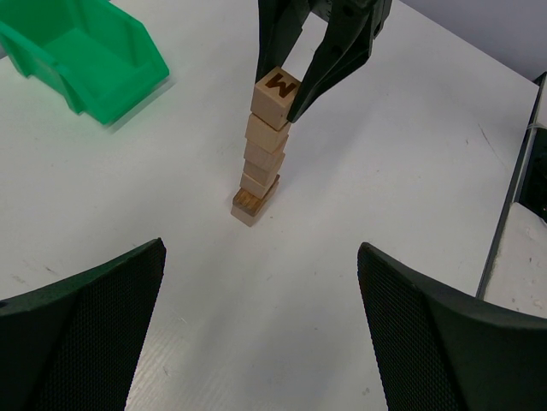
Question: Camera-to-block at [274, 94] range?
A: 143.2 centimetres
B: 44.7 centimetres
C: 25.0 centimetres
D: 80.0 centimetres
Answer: C

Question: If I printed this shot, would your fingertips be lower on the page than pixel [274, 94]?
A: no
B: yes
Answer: B

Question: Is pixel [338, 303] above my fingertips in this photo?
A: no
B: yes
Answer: A

